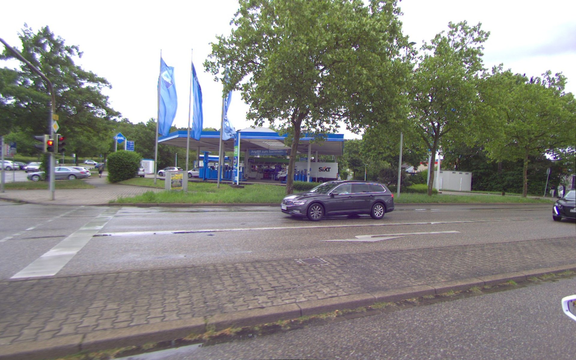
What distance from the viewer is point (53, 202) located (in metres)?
12.3

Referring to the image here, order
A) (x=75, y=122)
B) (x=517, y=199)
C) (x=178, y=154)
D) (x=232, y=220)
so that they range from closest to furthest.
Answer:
(x=232, y=220) < (x=75, y=122) < (x=517, y=199) < (x=178, y=154)

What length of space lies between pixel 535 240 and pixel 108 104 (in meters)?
26.3

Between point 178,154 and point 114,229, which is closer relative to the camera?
point 114,229

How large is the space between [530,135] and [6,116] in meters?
44.8

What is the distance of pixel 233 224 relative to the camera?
8.54 metres

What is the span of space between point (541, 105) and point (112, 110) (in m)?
35.4

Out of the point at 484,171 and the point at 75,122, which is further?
the point at 484,171

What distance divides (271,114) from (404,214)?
24.4 feet

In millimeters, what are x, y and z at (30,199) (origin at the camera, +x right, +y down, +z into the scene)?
(-11549, 743, 13134)

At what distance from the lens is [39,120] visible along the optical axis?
2080cm

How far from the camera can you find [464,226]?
9664 mm

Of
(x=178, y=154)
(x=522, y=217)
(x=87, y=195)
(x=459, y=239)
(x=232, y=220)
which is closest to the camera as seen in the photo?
(x=459, y=239)

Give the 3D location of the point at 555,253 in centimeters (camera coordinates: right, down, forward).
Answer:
(543, 139, 604)

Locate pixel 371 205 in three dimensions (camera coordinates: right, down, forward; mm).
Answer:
(3202, 894, 11677)

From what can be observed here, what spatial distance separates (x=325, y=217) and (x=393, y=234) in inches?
122

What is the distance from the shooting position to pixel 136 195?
14.0 metres

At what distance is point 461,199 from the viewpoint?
21925 mm

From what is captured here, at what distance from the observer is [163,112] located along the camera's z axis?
77.1 ft

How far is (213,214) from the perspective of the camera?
10.5 meters

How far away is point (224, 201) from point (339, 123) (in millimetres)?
11033

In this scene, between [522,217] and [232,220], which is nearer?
[232,220]

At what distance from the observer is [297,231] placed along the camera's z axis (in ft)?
25.3
